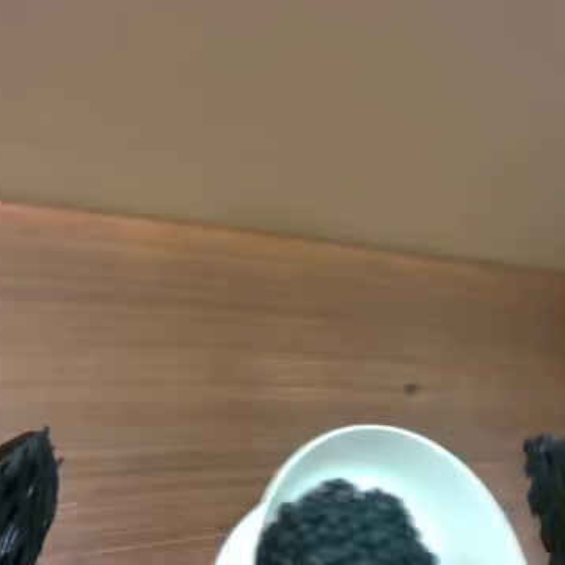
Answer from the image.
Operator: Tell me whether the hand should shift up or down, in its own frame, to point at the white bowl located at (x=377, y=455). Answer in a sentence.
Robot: For pointing at the white bowl located at (x=377, y=455), the required vertical shift in gripper coordinates is down.
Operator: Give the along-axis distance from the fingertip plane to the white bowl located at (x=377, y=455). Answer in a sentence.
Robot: For the fingertips to be even with the white bowl, the arm must advance 16.8 cm.
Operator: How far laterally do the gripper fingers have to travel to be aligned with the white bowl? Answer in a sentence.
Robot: The sideways correction needed to align the end effector with the white bowl is 4.5 cm to the right.
